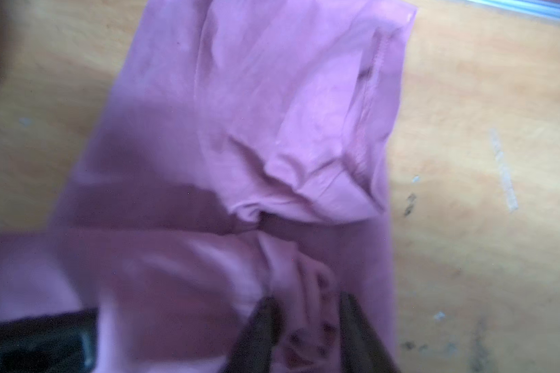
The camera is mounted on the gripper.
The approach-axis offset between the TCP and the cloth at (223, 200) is 41 mm.
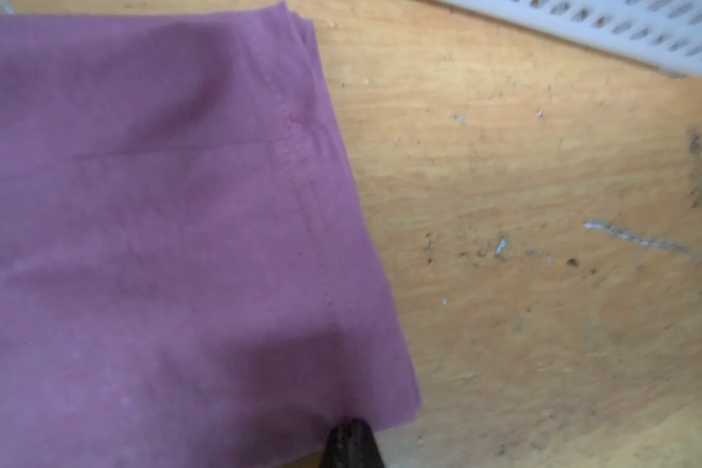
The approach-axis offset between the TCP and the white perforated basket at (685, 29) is 101 mm.
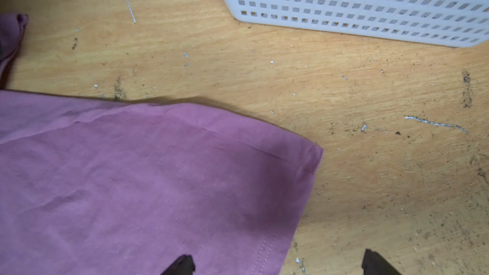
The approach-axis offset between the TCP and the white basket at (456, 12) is 141 mm.
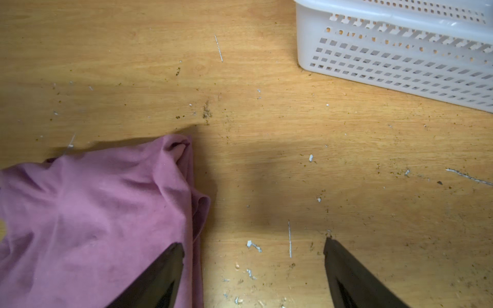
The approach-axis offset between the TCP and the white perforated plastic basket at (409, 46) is 121 mm.
